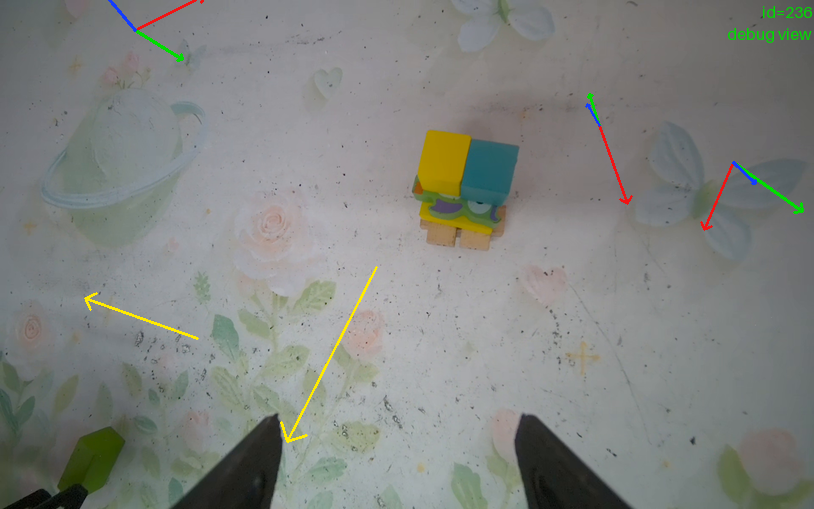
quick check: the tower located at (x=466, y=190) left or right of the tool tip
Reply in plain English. Right, no doubt.
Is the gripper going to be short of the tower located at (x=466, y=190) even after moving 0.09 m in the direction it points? Yep.
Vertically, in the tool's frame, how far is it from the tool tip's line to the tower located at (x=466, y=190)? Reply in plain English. Around 0.045 m up, I think.
